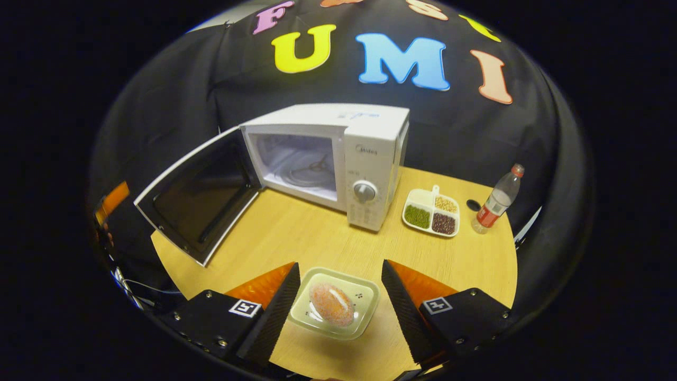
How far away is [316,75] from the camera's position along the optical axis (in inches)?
17.82

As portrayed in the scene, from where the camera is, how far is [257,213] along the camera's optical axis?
393 mm

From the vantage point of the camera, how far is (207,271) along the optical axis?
0.816ft

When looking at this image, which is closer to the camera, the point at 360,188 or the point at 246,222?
the point at 360,188

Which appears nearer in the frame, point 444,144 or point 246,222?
point 246,222

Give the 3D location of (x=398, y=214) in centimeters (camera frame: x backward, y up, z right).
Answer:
(-38.0, -5.3, 14.0)

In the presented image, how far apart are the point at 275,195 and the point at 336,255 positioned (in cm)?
26.3

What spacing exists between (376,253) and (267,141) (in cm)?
43.0

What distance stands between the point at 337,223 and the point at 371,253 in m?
0.11

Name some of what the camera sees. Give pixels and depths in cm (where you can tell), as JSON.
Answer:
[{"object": "bottle", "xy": [494, 200]}, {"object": "microwave", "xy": [365, 143], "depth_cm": 21.9}, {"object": "pale square plate", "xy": [365, 296], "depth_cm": 23.5}, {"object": "round pinkish bun", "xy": [330, 304], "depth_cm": 20.6}, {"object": "round wooden table", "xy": [296, 238], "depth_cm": 33.4}]

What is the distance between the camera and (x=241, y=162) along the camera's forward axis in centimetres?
37.7

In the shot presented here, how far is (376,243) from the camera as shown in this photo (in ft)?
1.05

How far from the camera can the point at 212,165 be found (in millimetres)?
286

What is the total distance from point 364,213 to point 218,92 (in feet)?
3.38

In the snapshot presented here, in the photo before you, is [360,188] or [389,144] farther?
[360,188]

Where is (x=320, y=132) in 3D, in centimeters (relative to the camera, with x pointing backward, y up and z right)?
(-26.5, 11.9, -3.1)

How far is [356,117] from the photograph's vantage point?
0.932ft

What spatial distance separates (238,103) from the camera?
631mm
